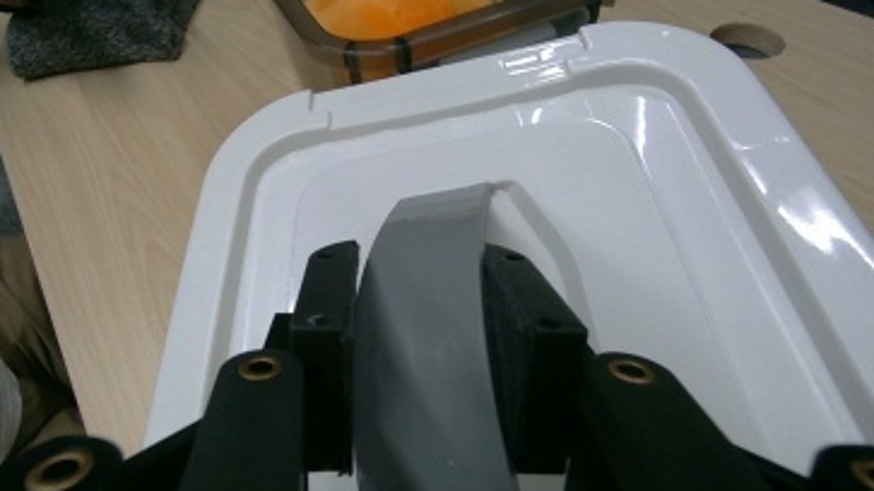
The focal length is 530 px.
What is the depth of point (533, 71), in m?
0.175
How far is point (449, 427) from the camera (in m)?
0.071
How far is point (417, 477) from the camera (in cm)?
6.9
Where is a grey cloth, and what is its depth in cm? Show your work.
Location: (121, 25)
Edge pixels: (7, 33), (196, 6)
Apparent span = sqrt((196 - 7)**2 + (33 - 6)**2) = 191 px
True span ~ 16.8 cm
Depth = focal length * true span / apparent span = 530 * 16.8 / 191 = 46.6 cm
